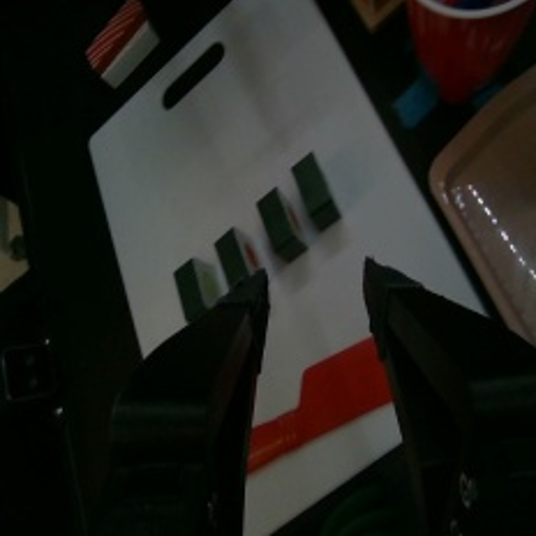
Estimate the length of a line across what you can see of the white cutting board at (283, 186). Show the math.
Real span ≈ 28.1 cm
Edge pixels: (123, 275), (384, 132)
Span in the image = √((384 − 123)² + (275 − 132)²) = 298 px
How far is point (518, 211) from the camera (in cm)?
27.2
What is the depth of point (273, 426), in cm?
29.7
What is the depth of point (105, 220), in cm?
39.8
